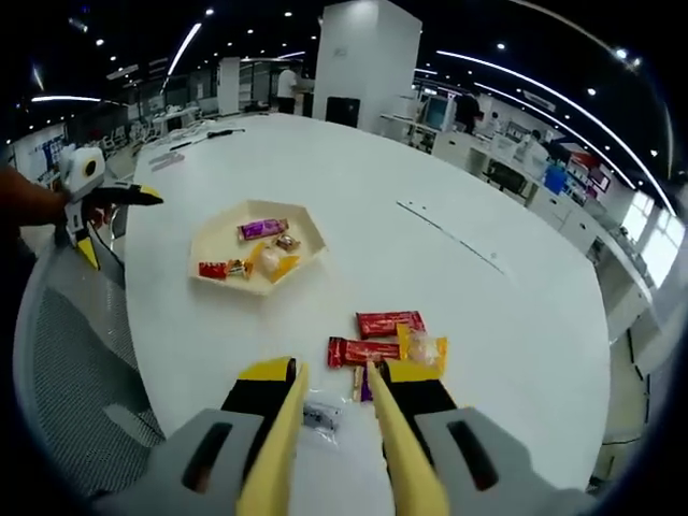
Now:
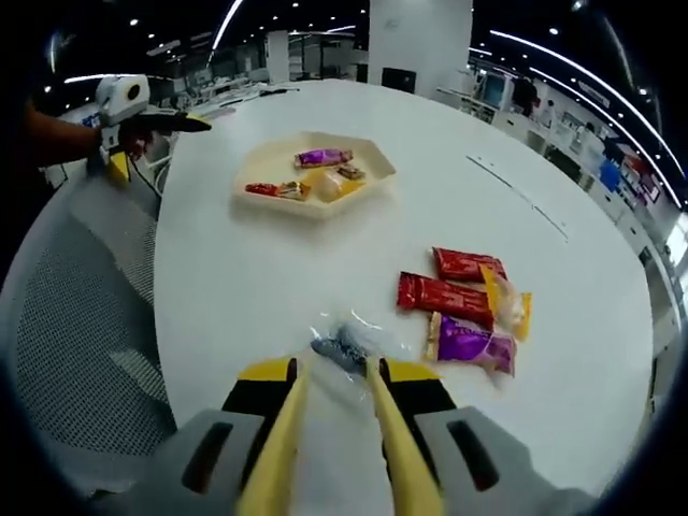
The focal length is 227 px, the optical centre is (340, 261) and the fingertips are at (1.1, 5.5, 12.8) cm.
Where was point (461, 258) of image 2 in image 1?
[379, 319]
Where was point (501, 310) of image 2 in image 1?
[414, 357]
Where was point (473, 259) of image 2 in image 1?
[390, 318]
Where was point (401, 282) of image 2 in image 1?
[330, 345]
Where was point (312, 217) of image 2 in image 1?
[257, 294]
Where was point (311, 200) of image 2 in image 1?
[254, 278]
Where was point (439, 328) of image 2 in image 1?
[361, 377]
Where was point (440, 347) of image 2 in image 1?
[363, 393]
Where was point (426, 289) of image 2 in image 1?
[349, 350]
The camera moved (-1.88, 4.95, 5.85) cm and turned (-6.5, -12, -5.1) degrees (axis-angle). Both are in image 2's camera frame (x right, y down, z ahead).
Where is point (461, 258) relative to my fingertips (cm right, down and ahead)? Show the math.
In image 1: (379, 319)
Lens distortion: too large to triangulate
Depth by eye ≈ 19.4 cm
Right of the camera ≈ 11.5 cm
Down from the camera ≈ -0.3 cm
Offset = (right, down, depth) − fingertips = (11.5, -0.3, 19.4) − (1.1, 5.5, 12.8) = (10.4, -5.8, 6.6) cm
Between the fingers? no
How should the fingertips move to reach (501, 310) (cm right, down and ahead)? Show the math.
In image 1: (414, 357)
Lens distortion: too large to triangulate
Depth by eye ≈ 15.4 cm
Right of the camera ≈ 13.6 cm
Down from the camera ≈ 4.1 cm
Offset = (right, down, depth) − fingertips = (13.6, 4.1, 15.4) − (1.1, 5.5, 12.8) = (12.5, -1.4, 2.6) cm
Between the fingers? no
